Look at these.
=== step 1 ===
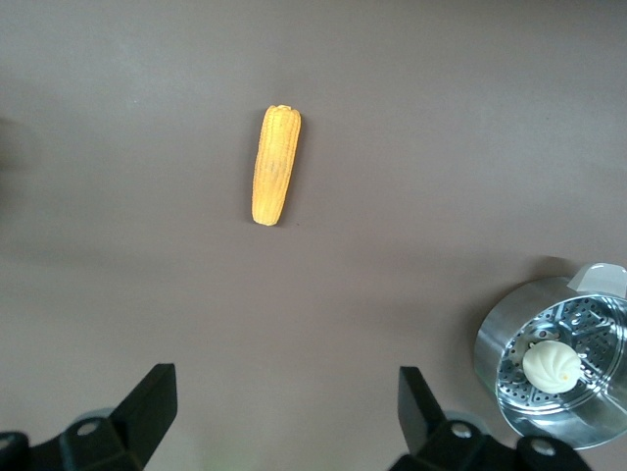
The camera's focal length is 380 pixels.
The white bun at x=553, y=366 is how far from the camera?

Around 542 mm

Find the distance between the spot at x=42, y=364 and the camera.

Around 596 mm

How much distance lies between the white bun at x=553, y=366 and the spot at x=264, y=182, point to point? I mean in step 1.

Around 486 mm

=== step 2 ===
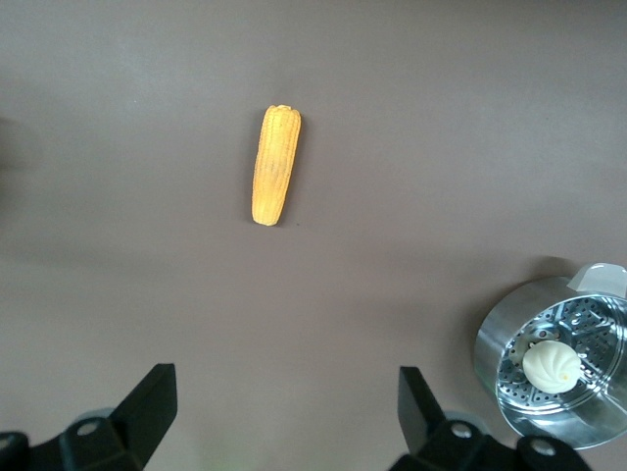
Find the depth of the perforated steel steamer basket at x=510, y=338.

Around 506 mm

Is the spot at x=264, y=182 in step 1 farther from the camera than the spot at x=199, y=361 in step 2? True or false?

False

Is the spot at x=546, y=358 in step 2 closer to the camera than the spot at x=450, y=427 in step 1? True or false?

False

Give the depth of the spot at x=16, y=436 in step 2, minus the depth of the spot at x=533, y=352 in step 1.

-440 mm

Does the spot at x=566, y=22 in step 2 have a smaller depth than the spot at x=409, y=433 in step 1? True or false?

False

